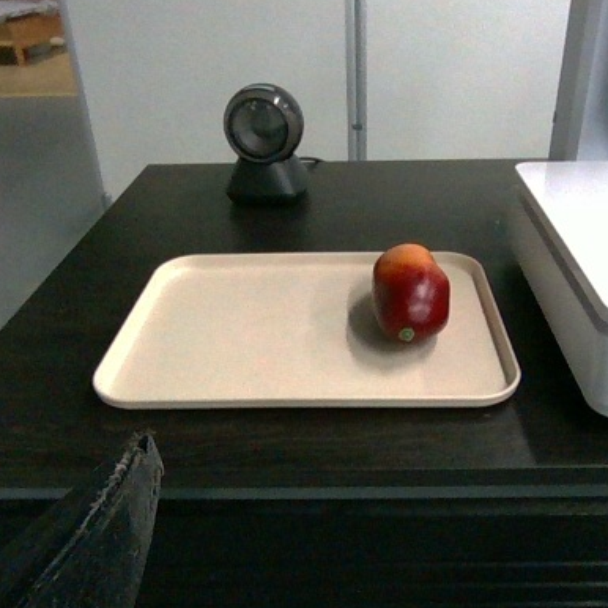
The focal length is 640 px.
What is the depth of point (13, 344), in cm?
50.8
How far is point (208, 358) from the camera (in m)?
0.48
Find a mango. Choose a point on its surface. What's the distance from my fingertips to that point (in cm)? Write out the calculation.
Where the fingertips would meet: pixel (413, 452), depth ≈ 10.0 cm
Mango: pixel (408, 292), depth ≈ 46.6 cm
Ahead = object depth - fingertip depth = 46.6 - 10.0 = 36.6 cm
Right of the fingertips ≈ 2.8 cm
Down from the fingertips ≈ -3.5 cm
Total distance = √(ahead² + right² + down²) = √(36.6² + 2.8² + (-3.5)²) = 36.9 cm
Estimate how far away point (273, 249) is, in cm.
64.9
